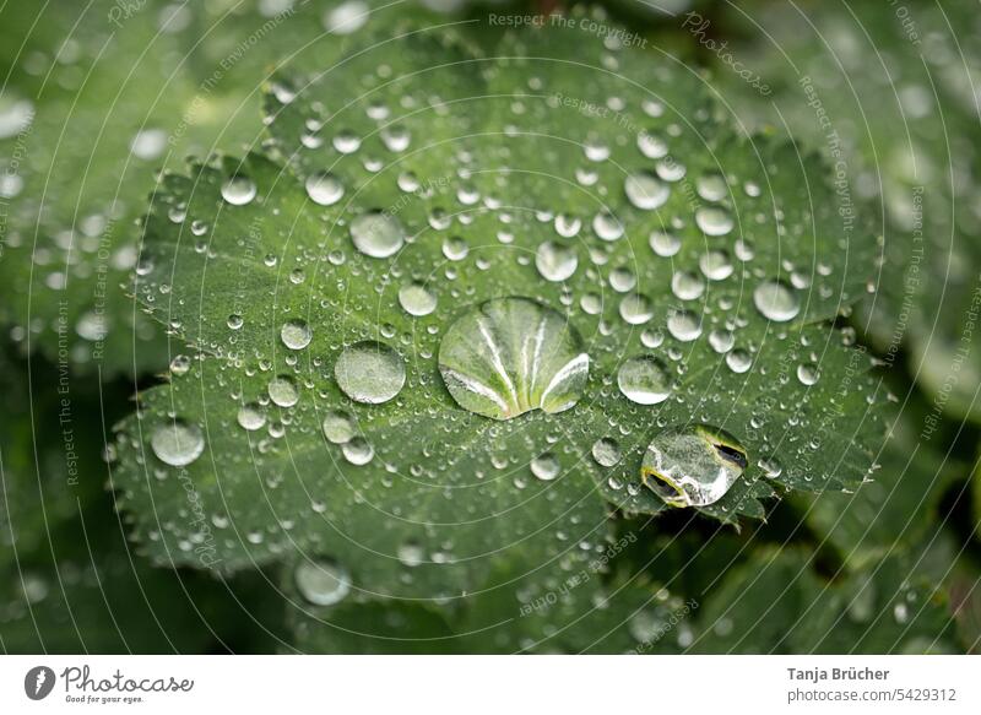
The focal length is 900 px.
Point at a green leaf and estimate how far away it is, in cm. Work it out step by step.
Position in the image: (470, 258)
Opposite edges: (145, 393), (868, 239)
Size in the image = √((868 - 145)² + (393 - 239)²) = 739 px
Physical size ≈ 4.9 cm
Depth = focal length · physical size / size in the image = 900 · 4.9 / 739 = 6.0 cm
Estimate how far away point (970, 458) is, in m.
0.069
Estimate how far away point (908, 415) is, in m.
0.067
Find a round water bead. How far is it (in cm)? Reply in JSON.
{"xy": [513, 359], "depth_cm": 5.9}
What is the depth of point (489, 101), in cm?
6.0
